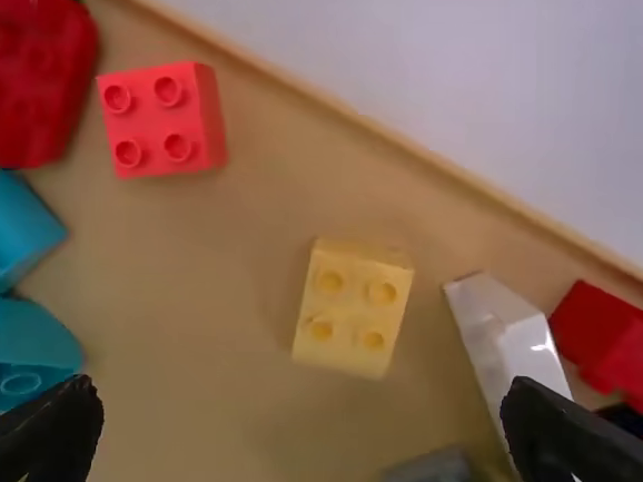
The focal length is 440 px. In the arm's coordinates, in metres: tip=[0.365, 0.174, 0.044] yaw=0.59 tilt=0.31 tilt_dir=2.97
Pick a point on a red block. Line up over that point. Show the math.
Red block: pixel (162, 118)
Where the gripper would land: (331, 315)
Offset right in the image ≈ -0.051 m
Offset up in the image ≈ 0.062 m
Image right, in the arm's axes = (cos(yaw), sin(yaw)) = (cos(0.59), sin(0.59)) = (0.831, 0.556)
Image up, in the arm's axes = (-sin(yaw), cos(yaw)) = (-0.556, 0.831)
Move = offset right · image right + offset up · image up = -0.051 · (0.831, 0.556) + 0.062 · (-0.556, 0.831) = (-0.077, 0.023) m
Goal = tip + move = (0.365, 0.174) + (-0.077, 0.023) = (0.288, 0.197) m
Distance to move = √((-0.077)² + 0.023²) = 0.080 m
Already lined up (within 0.02 m)? 0.080 ≥ 0.02, so no
